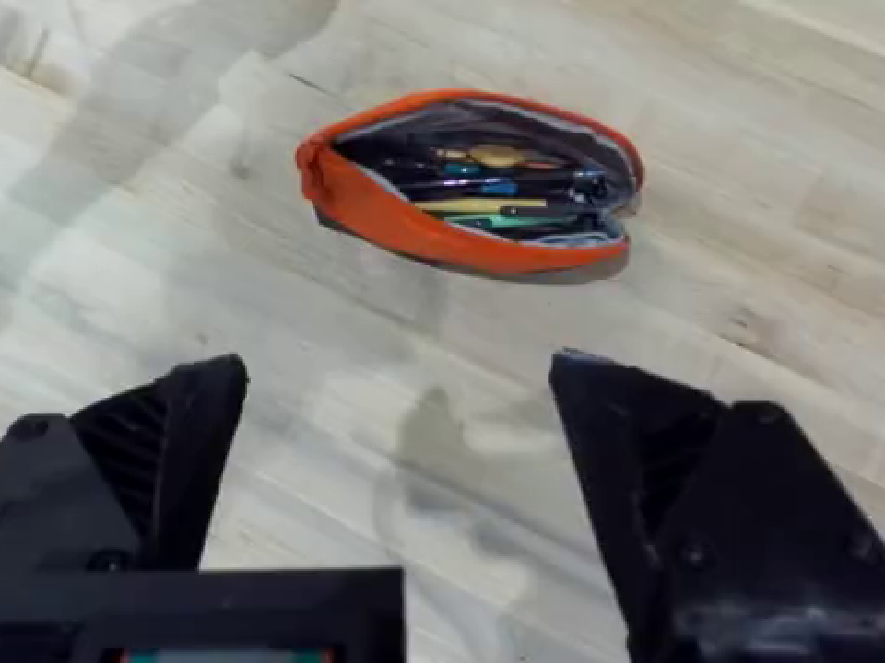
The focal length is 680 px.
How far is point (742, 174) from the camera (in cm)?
47.5
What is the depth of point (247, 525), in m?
0.493
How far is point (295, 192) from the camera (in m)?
0.509
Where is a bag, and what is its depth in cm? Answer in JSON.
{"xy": [469, 183], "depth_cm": 45.5}
